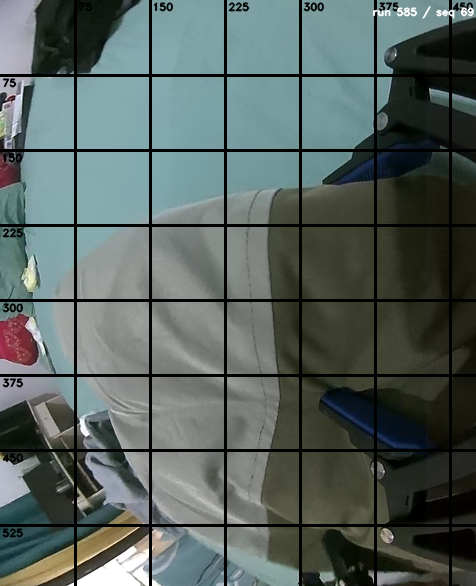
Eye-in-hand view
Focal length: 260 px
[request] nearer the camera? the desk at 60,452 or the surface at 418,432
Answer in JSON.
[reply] {"estimate": "surface at 418,432"}
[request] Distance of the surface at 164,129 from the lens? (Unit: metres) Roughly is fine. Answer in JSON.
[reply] {"estimate_m": 0.19}
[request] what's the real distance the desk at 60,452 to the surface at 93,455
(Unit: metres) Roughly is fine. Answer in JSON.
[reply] {"estimate_m": 1.53}
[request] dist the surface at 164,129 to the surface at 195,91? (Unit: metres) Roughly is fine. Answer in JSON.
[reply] {"estimate_m": 0.05}
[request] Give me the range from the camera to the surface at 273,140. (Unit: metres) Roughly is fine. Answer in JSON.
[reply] {"estimate_m": 0.14}
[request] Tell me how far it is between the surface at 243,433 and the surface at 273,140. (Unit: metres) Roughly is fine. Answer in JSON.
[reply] {"estimate_m": 0.17}
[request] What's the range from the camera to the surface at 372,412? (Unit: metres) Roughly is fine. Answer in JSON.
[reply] {"estimate_m": 0.08}
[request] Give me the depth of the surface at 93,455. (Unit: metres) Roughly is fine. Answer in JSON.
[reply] {"estimate_m": 0.35}
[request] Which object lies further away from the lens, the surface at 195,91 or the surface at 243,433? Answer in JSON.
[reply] {"estimate": "surface at 195,91"}
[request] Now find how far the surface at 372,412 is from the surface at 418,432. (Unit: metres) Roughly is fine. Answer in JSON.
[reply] {"estimate_m": 0.02}
